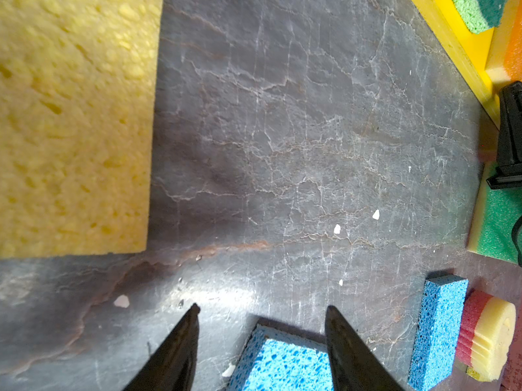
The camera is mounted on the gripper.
How far in the gripper's pointing direction does the orange sponge at 518,35 lie beyond the fingertips in cm? Roughly is fine. Reply in plain English. The orange sponge at 518,35 is 20 cm ahead.
find the forward offset of the green sponge at 483,16 from the fingertips along the approach axis
In cm, please. Roughly is fine. Reply in plain English. 18 cm along the approach axis.
Tell me the distance from the camera to the big holey yellow sponge at 53,65. In cm, please. Roughly is fine. Reply in plain English. Its depth is about 7 cm.
To get the tool pointing straight at the big holey yellow sponge at 53,65, which way do I go and by how much in cm? Roughly is fine. Reply in plain English. The offset is 7 cm left and 9 cm up.
on the wrist cam picture how far up or down is the green sponge at 483,16 from where the fingers aim
In cm, please. Roughly is fine. Reply in plain English. Around 13 cm up, I think.
Alignment to the orange sponge at 518,35, two components please: lateral and vertical. In cm, please. Roughly is fine. Reply in plain English. Adjust 27 cm right and 12 cm up.
How far do I shift left or right to line up with the green sponge at 483,16 in cm? Roughly is fine. Reply in plain English. 20 cm right.
